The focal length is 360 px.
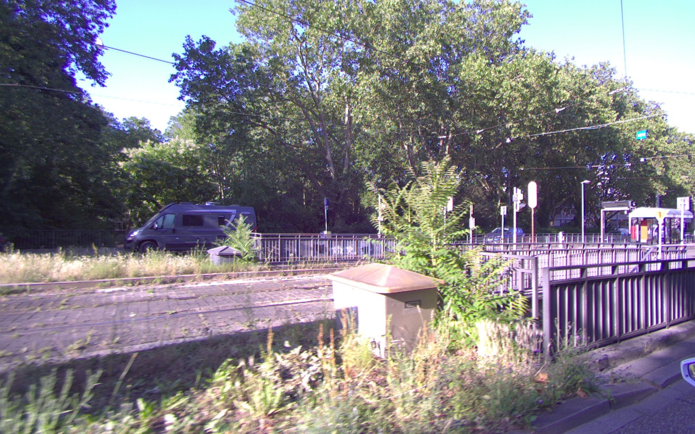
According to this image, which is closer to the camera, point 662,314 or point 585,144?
point 662,314

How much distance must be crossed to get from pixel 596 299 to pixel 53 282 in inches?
416

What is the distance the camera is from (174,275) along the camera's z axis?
9.66 meters

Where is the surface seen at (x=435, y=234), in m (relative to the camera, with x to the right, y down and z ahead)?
(1.11, 0.21, 4.54)

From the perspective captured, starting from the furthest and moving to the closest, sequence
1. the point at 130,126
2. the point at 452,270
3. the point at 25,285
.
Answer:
the point at 130,126
the point at 25,285
the point at 452,270

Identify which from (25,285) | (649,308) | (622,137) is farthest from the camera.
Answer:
(622,137)

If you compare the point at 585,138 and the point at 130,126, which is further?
the point at 130,126

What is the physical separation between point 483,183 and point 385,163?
1164 centimetres

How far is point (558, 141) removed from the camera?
1294 inches

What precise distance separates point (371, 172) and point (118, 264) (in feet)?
114

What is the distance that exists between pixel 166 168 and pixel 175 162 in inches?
87.5

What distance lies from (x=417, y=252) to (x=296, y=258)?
25.2 ft

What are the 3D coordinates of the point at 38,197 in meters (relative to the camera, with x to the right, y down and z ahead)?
(-19.32, -1.14, 22.64)

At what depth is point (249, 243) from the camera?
40.0ft

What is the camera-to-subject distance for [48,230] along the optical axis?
21.7m

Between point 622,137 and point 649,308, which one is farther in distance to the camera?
point 622,137

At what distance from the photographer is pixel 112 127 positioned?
2460 inches

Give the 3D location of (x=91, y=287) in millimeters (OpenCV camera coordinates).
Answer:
(-6008, 1609, 8468)

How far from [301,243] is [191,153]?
43.5m

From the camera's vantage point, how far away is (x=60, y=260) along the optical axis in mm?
9169

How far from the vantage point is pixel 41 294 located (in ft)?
26.6

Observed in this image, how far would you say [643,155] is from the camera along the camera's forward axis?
47103 mm

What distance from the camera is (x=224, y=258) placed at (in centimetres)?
1097
